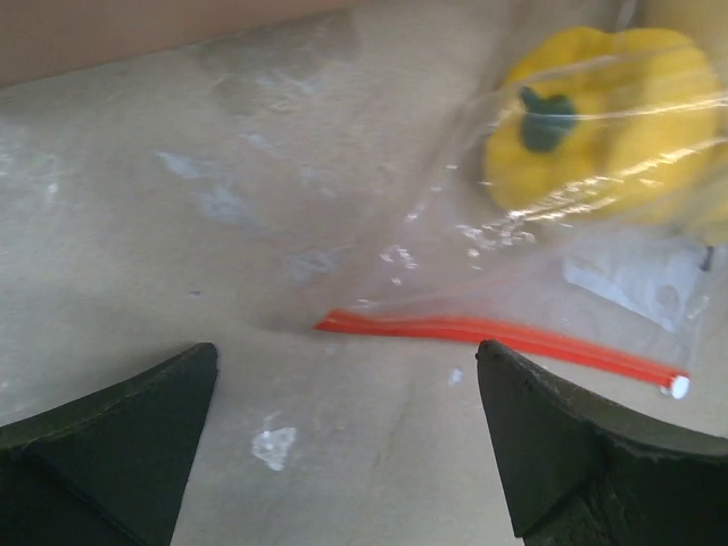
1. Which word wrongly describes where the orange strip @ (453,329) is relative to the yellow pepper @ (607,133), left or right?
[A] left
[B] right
B
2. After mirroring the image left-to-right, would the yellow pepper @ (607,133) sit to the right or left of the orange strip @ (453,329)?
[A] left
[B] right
A
